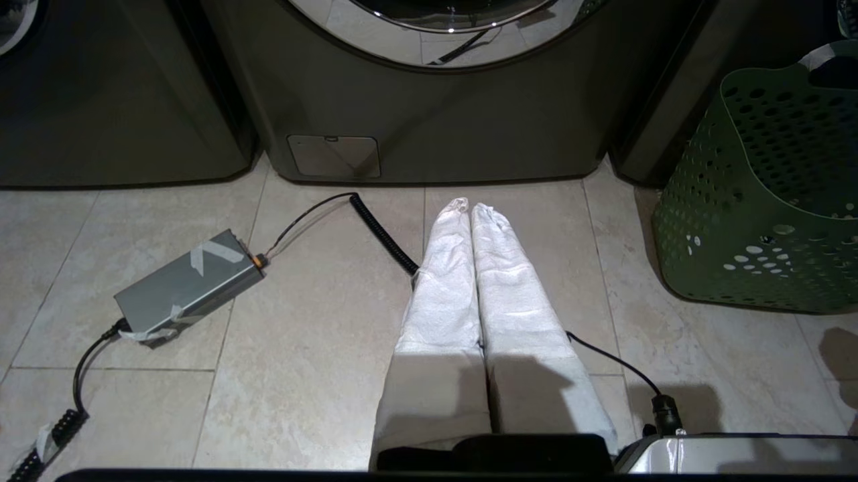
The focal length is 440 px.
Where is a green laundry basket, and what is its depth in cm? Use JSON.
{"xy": [765, 200], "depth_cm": 52.2}
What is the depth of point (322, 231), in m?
0.844
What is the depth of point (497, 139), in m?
0.784
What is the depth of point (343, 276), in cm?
79.6
